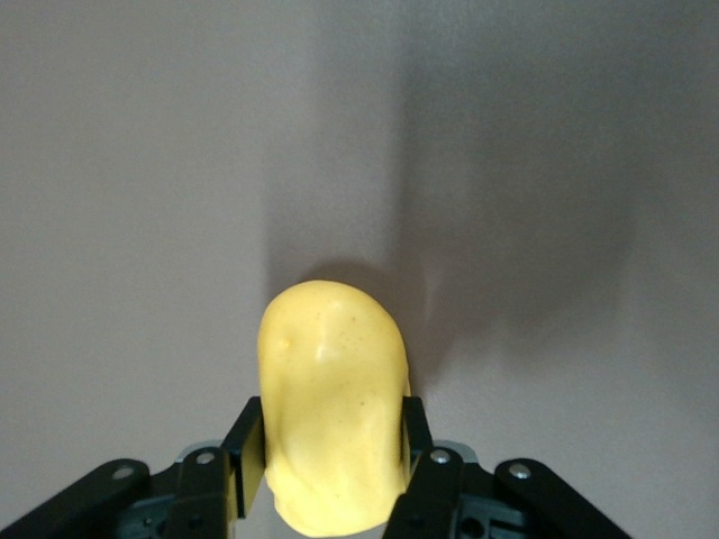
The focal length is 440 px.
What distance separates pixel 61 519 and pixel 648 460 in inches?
7.31

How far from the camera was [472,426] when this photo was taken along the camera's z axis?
177 mm

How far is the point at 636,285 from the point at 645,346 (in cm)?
2.3

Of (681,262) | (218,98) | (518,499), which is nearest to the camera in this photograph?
(518,499)

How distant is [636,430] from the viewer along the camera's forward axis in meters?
0.161

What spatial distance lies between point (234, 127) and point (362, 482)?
149mm

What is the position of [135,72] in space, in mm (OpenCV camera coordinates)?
(-100, -89, 189)

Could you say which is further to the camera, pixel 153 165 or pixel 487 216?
pixel 153 165

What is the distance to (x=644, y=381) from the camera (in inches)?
6.22

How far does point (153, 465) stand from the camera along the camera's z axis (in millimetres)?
224

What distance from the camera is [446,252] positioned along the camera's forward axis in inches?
6.66

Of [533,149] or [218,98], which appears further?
[218,98]

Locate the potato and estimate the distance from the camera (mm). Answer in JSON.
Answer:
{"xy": [331, 393], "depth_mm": 155}

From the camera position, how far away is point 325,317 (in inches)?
6.24

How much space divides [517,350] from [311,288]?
0.083 m

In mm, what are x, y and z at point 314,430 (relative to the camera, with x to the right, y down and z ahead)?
(-17, 56, 155)

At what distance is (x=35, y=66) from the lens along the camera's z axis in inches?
7.93

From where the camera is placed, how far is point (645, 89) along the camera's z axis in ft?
0.472
